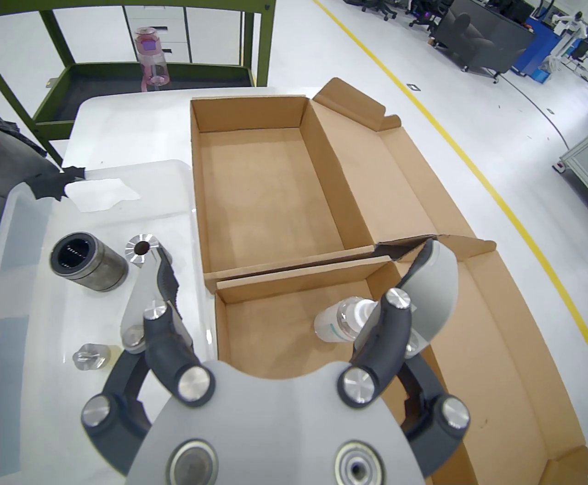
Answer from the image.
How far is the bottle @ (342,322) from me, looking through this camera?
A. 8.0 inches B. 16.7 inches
A
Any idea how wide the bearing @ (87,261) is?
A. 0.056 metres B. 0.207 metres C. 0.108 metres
A
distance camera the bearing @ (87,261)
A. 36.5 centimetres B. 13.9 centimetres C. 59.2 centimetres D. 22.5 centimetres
D
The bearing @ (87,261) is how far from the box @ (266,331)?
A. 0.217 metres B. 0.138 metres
A
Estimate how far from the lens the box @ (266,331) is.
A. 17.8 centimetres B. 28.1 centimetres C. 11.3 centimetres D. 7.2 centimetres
B
